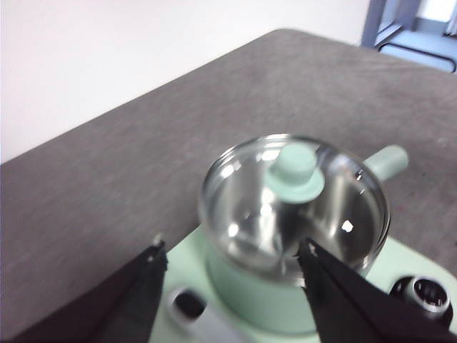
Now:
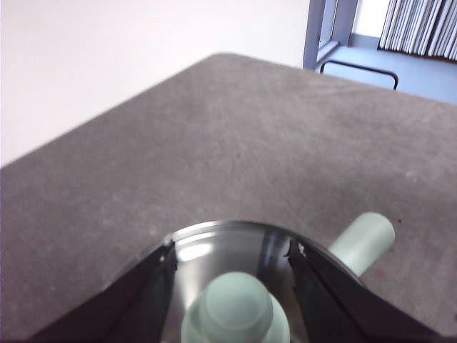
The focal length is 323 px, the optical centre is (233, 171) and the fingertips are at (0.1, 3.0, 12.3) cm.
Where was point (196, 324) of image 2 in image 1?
[273, 171]
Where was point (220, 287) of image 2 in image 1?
[289, 150]
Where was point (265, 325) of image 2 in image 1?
[311, 172]
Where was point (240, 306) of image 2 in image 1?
[300, 160]
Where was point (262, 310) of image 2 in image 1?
[311, 164]
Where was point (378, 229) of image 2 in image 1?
[396, 156]
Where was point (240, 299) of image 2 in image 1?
[300, 158]
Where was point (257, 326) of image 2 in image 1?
[308, 171]
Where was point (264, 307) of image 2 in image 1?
[313, 163]
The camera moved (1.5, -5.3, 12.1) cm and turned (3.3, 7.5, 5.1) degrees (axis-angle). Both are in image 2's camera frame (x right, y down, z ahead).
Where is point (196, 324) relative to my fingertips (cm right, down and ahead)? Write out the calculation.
Same point in image 1: (273, 171)
Lens distortion: small
Without the rotation = (273, 171) rotated by (-3.3, -7.5, -5.1) degrees = (231, 188)
Shift in y = 188 - 324 = -136 px
Pixels from centre = 188 - 171 = 17 px
Depth = (focal length · move down - pixels from centre · move ahead) / shift = (323 · (-5.3) - 17 · 12.1) / (-136) = (-1711.9 - 205.7) / (-136) = -1917.6 / (-136) = 14.1 cm
Right of the camera = (x - centre x) · depth / focal length = (196 - 233) · 14.1 / 323 = -1.6 cm
Down from the camera = (y - centre y) · depth / focal length = (324 - 171) · 14.1 / 323 = 6.7 cm
Offset = (right, down, depth) - fingertips = (-1.6, 6.7, 14.1) - (0.1, 3.0, 12.3) = (-1.7, 3.7, 1.8) cm
Between the fingers? no
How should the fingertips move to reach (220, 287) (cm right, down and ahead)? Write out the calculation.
Same point in image 1: (289, 150)
Lens distortion: small
Without the rotation = (289, 150) rotated by (-3.3, -7.5, -5.1) degrees = (245, 166)
Shift in y = 166 - 287 = -121 px
Pixels from centre = 166 - 171 = -5 px
Depth = (focal length · move down - pixels from centre · move ahead) / shift = (323 · (-5.3) - (-5) · 12.1) / (-121) = (-1711.9 - (-60.5)) / (-121) = -1651.4 / (-121) = 13.6 cm
Right of the camera = (x - centre x) · depth / focal length = (220 - 233) · 13.6 / 323 = -0.5 cm
Down from the camera = (y - centre y) · depth / focal length = (287 - 171) · 13.6 / 323 = 4.9 cm
Offset = (right, down, depth) - fingertips = (-0.5, 4.9, 13.6) - (0.1, 3.0, 12.3) = (-0.6, 1.9, 1.3) cm
Between the fingers? no
